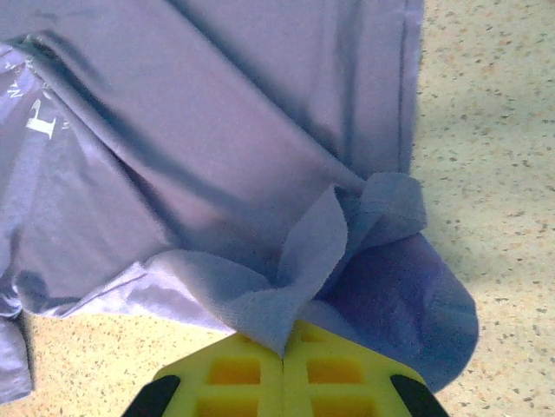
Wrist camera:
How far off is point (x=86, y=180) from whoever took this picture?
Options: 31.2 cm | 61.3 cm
31.2 cm
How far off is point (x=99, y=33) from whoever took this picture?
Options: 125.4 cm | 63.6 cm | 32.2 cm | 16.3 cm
32.2 cm
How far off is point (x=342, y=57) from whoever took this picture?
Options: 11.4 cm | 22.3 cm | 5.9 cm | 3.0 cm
22.3 cm
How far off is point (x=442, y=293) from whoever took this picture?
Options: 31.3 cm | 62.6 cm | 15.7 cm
15.7 cm
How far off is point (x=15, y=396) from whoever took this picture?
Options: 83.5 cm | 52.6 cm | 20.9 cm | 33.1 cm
33.1 cm
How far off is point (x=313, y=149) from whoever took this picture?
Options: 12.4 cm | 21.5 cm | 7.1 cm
21.5 cm
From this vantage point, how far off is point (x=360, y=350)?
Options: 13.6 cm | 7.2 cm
7.2 cm
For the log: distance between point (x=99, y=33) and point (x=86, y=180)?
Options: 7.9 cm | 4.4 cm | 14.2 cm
14.2 cm
